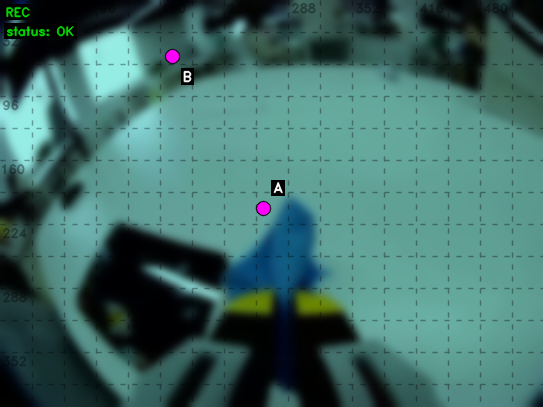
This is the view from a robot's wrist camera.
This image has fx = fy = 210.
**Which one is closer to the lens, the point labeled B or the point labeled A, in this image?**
point labeled A

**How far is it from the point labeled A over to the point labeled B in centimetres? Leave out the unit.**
594.9

